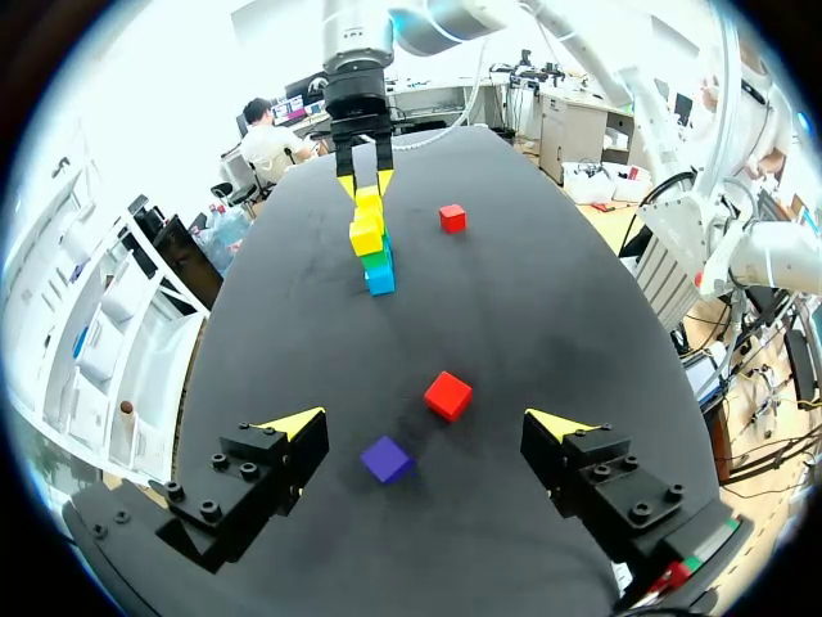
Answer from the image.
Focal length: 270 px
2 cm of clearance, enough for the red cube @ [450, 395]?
Nope
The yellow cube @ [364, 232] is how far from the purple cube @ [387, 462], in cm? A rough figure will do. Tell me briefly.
23 cm
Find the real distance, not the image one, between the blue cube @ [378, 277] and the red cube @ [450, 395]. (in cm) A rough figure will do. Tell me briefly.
I'd say 17 cm.
